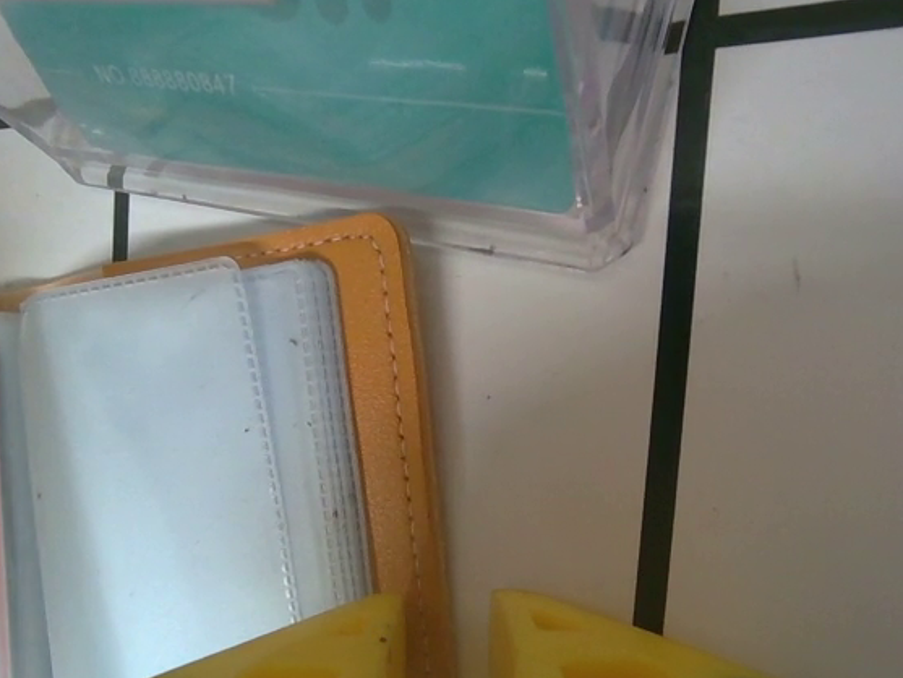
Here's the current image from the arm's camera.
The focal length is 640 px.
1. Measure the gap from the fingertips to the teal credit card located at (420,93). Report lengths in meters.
0.071 meters
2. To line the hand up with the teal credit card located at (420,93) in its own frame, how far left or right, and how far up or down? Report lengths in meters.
left: 0.004 meters / up: 0.070 meters
